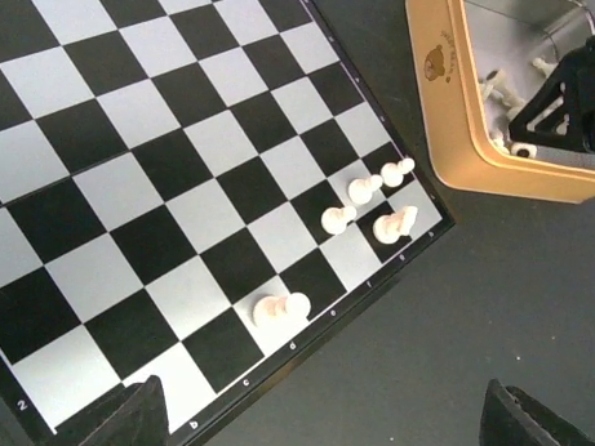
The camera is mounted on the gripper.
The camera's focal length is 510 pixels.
- gripper pushed 0.3 metres where it points... still short of the board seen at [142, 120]? Format: JSON
- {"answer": false}
- gripper pushed 0.1 metres where it points... still short of the pawn seen at [389, 227]? Format: JSON
- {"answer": true}
- Which way, up or down in the wrist camera picture, should the jaws move so they point straight at the board? Format: JSON
- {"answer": "up"}
- Left or right: which way must the jaws travel to line up with the pawn seen at [389, 227]? Format: JSON
- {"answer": "right"}
- Would the gripper have to move left or right to meet the board? Format: JSON
- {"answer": "left"}
